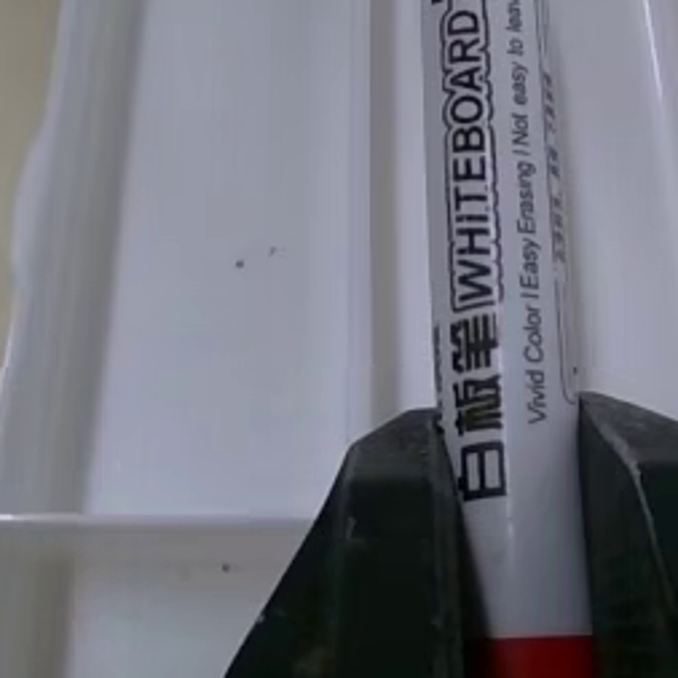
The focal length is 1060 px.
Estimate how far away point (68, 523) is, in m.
0.13
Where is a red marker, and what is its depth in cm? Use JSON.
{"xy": [494, 183], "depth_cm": 9.8}
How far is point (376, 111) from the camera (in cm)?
15.5
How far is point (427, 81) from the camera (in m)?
0.11
